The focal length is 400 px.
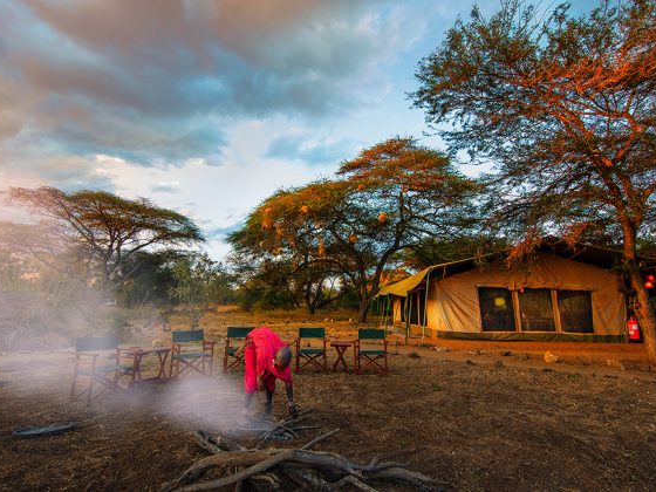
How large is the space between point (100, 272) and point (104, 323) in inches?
441

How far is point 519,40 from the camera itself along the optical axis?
6296mm

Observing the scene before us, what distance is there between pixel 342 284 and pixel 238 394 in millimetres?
20688

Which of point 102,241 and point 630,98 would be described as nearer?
point 630,98

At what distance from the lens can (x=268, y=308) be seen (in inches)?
1064

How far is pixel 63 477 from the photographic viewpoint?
298 centimetres

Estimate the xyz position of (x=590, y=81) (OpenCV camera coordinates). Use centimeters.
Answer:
(372, -232, 533)

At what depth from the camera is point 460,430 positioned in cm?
386

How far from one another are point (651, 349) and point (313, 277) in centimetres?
1772

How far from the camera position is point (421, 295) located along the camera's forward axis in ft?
45.7

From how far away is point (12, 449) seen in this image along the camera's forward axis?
3505mm

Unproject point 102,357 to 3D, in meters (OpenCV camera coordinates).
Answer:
(-4.40, 2.21, 8.23)

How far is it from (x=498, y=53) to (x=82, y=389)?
26.6 feet

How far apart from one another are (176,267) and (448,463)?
35.8 feet

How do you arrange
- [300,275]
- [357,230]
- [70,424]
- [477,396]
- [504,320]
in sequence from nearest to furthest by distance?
[70,424]
[477,396]
[504,320]
[357,230]
[300,275]

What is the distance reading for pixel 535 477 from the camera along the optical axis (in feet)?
9.35

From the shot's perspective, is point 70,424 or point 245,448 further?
point 70,424

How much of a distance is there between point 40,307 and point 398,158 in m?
13.2

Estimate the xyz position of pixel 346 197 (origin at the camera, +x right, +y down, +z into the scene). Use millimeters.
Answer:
(849, -2111, 17286)

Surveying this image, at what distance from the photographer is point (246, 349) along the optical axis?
4.30m

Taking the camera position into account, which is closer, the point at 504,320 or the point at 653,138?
the point at 653,138

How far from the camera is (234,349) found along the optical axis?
25.7ft

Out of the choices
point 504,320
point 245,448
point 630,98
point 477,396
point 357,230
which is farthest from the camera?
point 357,230
